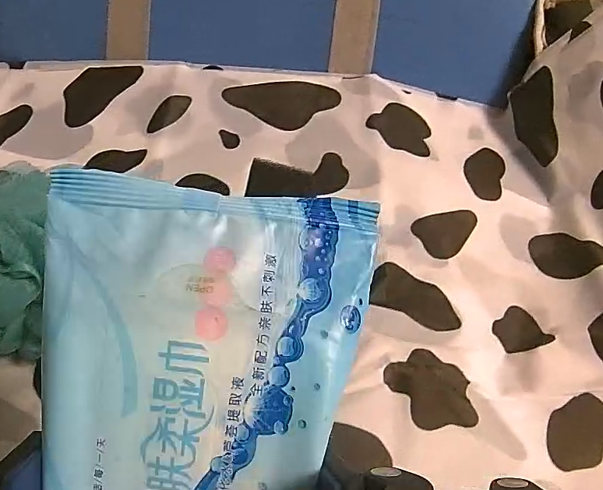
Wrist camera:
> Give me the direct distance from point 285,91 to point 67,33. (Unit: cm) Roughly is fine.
About 23 centimeters
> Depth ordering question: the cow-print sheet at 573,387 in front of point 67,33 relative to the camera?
Yes
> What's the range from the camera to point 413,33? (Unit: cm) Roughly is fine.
About 55 centimeters
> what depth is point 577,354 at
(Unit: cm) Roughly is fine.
About 37 centimeters
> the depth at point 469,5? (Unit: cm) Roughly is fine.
About 53 centimeters
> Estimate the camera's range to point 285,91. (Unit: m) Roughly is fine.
About 0.55 meters
